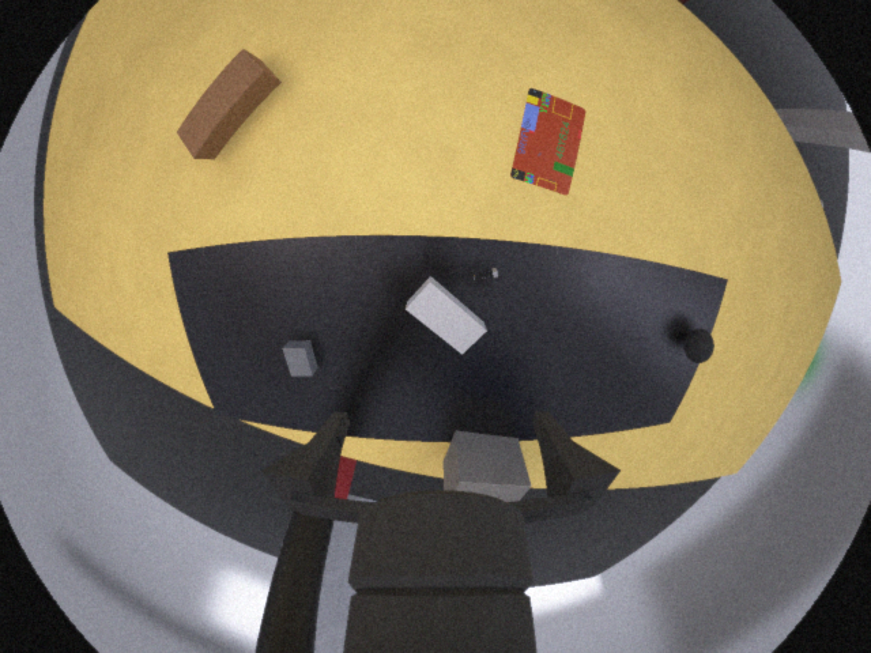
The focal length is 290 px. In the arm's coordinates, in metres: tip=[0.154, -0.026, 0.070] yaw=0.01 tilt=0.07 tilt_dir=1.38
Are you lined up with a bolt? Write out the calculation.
Bolt: at (487, 274)
Spot straight below the gripper: (438, 333)
Gap right in the image: about 0.041 m
Gap up in the image: about 0.050 m
Image right, in the arm's axes = (cos(yaw), sin(yaw)) = (cos(0.01), sin(0.01)) = (1.000, 0.010)
Image up, in the arm's axes = (-sin(yaw), cos(yaw)) = (-0.010, 1.000)
Move = gap right * image right + gap up * image up = 0.041 * (1.000, 0.010) + 0.050 * (-0.010, 1.000) = (0.041, 0.050) m
Target = tip + move = (0.154, -0.026) + (0.041, 0.050) = (0.195, 0.024) m
Distance to move = sqrt(0.041^2 + 0.050^2) = 0.065 m
Lined up (within 0.02 m)? 0.065 >= 0.02, so no
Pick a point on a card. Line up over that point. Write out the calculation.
Card: at (549, 142)
Spot straight below the gripper: (438, 333)
Gap right in the image: about 0.093 m
Gap up in the image: about 0.166 m
Image right, in the arm's axes = (cos(yaw), sin(yaw)) = (cos(0.01), sin(0.01)) = (1.000, 0.010)
Image up, in the arm's axes = (-sin(yaw), cos(yaw)) = (-0.010, 1.000)
Move = gap right * image right + gap up * image up = 0.093 * (1.000, 0.010) + 0.166 * (-0.010, 1.000) = (0.091, 0.167) m
Target = tip + move = (0.154, -0.026) + (0.091, 0.167) = (0.245, 0.141) m
Distance to move = sqrt(0.091^2 + 0.167^2) = 0.190 m
Lined up to begin with (within 0.02 m)? 0.190 >= 0.02, so no
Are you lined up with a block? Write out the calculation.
Block: at (445, 316)
Spot straight below the gripper: (438, 333)
Gap right in the image: about 0.006 m
Gap up in the image: about 0.016 m
Image right, in the arm's axes = (cos(yaw), sin(yaw)) = (cos(0.01), sin(0.01)) = (1.000, 0.010)
Image up, in the arm's axes = (-sin(yaw), cos(yaw)) = (-0.010, 1.000)
Move = gap right * image right + gap up * image up = 0.006 * (1.000, 0.010) + 0.016 * (-0.010, 1.000) = (0.006, 0.016) m
Target = tip + move = (0.154, -0.026) + (0.006, 0.016) = (0.160, -0.010) m
Distance to move = sqrt(0.006^2 + 0.016^2) = 0.017 m
Lined up (within 0.02 m)? 0.017 < 0.02, so yes
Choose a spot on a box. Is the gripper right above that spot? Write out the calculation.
Box: at (226, 105)
Spot straight below the gripper: (438, 333)
Gap right in the image: about -0.173 m
Gap up in the image: about 0.217 m
Image right, in the arm's axes = (cos(yaw), sin(yaw)) = (cos(0.01), sin(0.01)) = (1.000, 0.010)
Image up, in the arm's axes = (-sin(yaw), cos(yaw)) = (-0.010, 1.000)
Move = gap right * image right + gap up * image up = -0.173 * (1.000, 0.010) + 0.217 * (-0.010, 1.000) = (-0.175, 0.215) m
Target = tip + move = (0.154, -0.026) + (-0.175, 0.215) = (-0.021, 0.189) m
Distance to move = sqrt((-0.175)^2 + 0.215^2) = 0.277 m
Lined up (within 0.02 m)? 0.277 >= 0.02, so no
